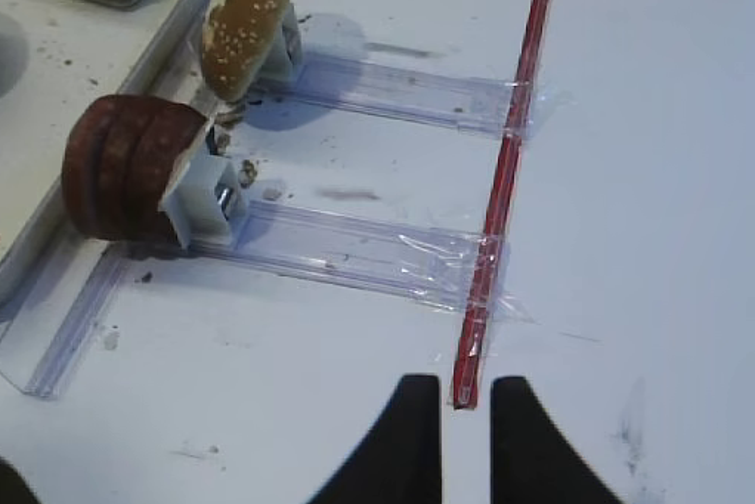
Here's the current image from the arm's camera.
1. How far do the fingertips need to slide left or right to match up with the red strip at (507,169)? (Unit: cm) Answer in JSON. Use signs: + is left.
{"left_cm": -2.3}
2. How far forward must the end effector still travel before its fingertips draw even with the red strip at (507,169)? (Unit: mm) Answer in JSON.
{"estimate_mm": 262}
